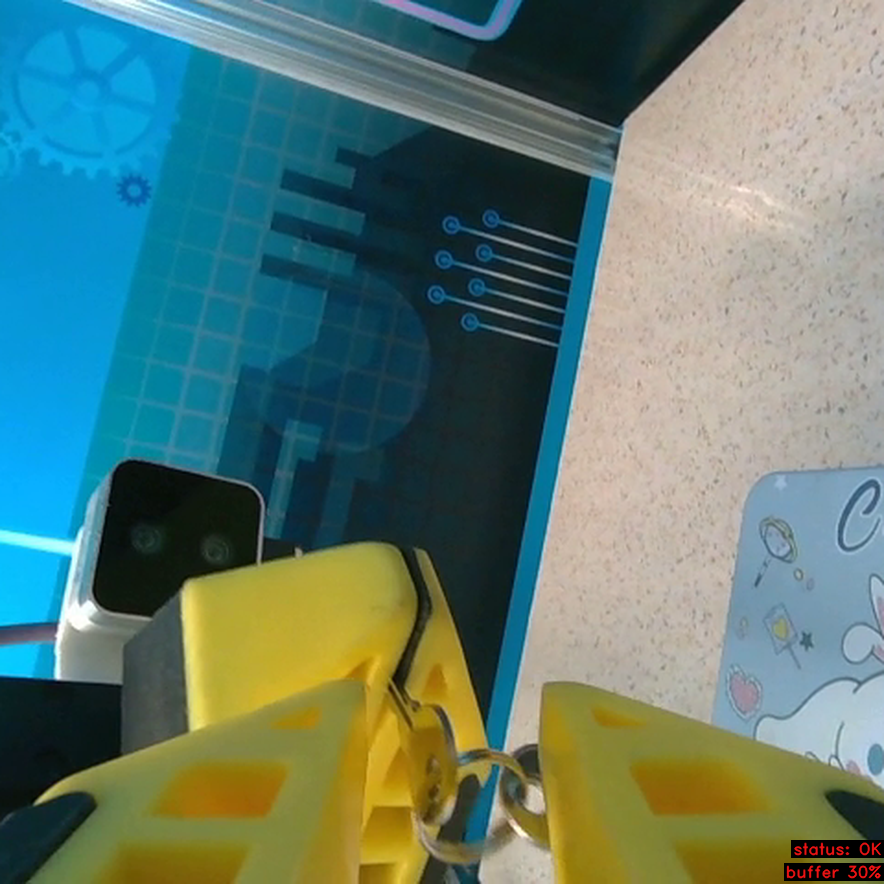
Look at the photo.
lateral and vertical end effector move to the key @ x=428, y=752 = Left by 4 mm / down by 20 mm
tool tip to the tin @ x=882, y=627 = 165 mm
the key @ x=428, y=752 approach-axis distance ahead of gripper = 12 mm
